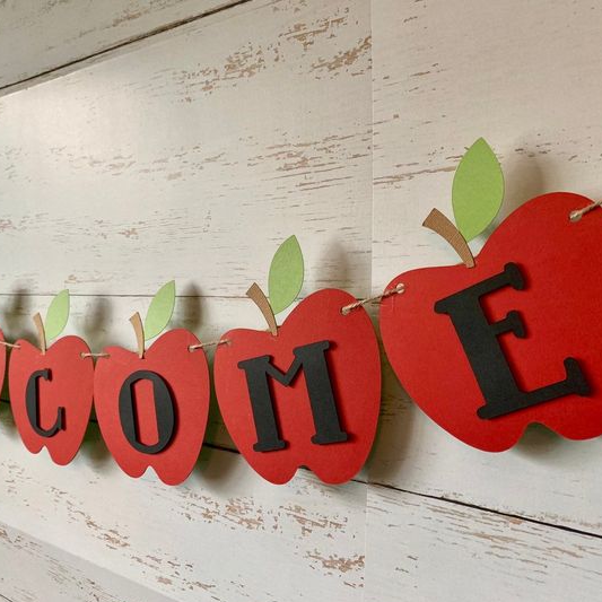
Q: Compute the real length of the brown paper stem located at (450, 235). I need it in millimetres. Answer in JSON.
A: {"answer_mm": 34}
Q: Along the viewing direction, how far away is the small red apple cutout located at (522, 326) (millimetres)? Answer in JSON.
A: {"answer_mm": 356}
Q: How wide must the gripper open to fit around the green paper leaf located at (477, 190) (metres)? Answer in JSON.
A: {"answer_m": 0.025}
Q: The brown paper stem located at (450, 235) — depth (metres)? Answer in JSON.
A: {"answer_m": 0.379}
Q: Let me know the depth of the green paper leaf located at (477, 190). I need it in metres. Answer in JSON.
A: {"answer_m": 0.375}
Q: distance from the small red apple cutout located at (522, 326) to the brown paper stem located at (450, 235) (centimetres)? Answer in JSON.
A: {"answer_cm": 5.7}
